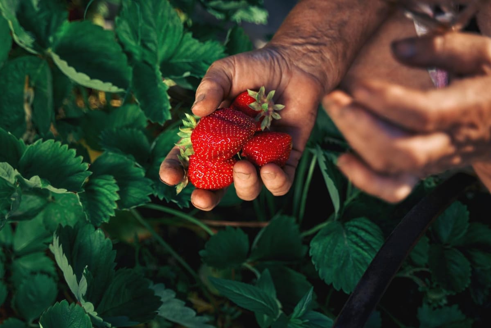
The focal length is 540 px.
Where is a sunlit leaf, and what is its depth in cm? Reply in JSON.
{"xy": [91, 57], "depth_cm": 42.1}
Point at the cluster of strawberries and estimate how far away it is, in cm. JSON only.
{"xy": [231, 140], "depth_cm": 34.9}
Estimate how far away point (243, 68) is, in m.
0.38
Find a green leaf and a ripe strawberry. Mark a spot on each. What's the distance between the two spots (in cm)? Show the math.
Green leaf: at (85, 258), depth ≈ 35.0 cm
Ripe strawberry: at (221, 134), depth ≈ 34.5 cm
Offset in the image plane ≈ 12.1 cm
Depth offset = 35.0 − 34.5 = 0.5 cm
Total distance = √(offset in the image plane² + depth offset²) = √(12.1² + 0.5²) = 12.1 cm
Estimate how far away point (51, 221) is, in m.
0.40
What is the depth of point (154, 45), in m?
0.43
